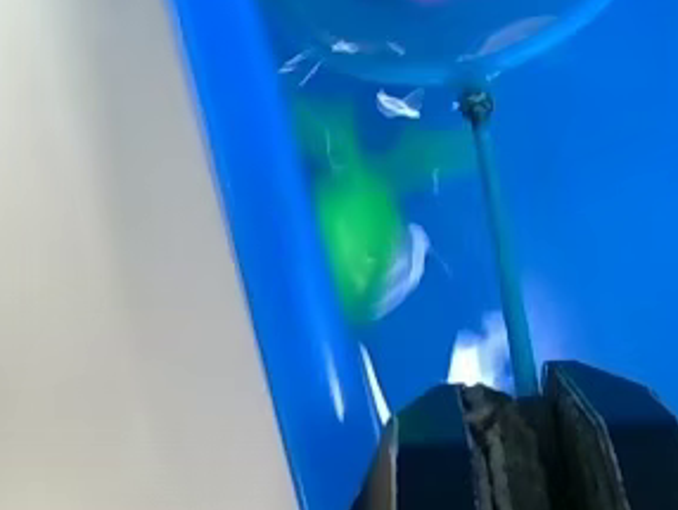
Which one's further back, the spot at (50,345) or the spot at (373,506)? Answer in JSON. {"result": "spot at (50,345)"}
Estimate the extra distance from the camera to the spot at (124,366) compared with the spot at (337,371). [centimetres] No need to be exact. Answer in JSON. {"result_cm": 7}
What distance is the spot at (58,39) from the camera at? [centimetres] No need to be exact. Answer in JSON. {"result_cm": 19}
what is distance of the spot at (669,421) to the camera
[centimetres] No need to be exact. Answer in JSON. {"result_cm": 7}
Find the depth of the spot at (167,404). [centimetres] No need to be exact. Answer in JSON. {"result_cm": 17}
